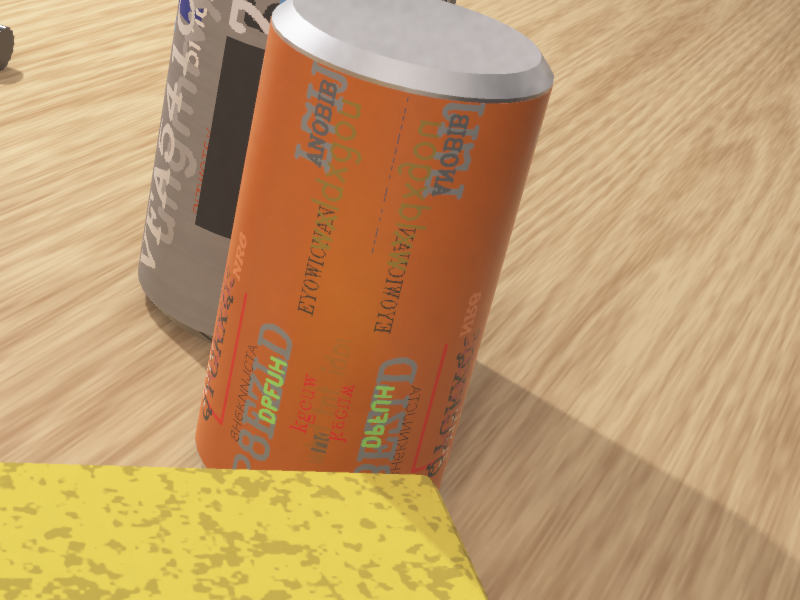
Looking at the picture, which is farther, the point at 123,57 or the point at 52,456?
the point at 123,57

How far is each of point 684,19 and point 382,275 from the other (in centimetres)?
67.3

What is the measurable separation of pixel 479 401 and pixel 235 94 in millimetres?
118

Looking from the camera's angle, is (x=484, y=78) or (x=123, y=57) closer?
(x=484, y=78)

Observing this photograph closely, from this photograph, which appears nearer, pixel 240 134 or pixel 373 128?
pixel 373 128

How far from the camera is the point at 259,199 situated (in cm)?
32.1

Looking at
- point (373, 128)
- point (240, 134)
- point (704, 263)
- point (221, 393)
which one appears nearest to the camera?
point (373, 128)

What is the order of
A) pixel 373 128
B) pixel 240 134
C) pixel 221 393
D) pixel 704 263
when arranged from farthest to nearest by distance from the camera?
pixel 704 263, pixel 240 134, pixel 221 393, pixel 373 128

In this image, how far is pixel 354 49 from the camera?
0.975ft

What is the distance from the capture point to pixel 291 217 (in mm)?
314

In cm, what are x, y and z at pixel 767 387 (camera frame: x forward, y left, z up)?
(47.6, -12.4, -2.9)

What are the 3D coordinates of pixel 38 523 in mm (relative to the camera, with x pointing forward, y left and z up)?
(265, 68, -42)

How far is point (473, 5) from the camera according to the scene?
2.769 feet

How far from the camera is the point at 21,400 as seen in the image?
1.221 feet

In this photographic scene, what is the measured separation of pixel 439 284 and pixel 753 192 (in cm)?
37.1

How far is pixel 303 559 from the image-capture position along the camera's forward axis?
27.3 centimetres

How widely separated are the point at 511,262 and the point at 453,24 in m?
0.20

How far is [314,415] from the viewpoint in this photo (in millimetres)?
330

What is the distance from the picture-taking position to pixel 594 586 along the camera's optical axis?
1.164 ft

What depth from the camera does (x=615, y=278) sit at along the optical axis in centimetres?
52.9

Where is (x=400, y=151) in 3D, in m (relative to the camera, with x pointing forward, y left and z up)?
(0.300, 0.000, 0.032)

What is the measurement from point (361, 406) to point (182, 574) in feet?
0.26

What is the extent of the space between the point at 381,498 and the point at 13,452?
10.7 centimetres
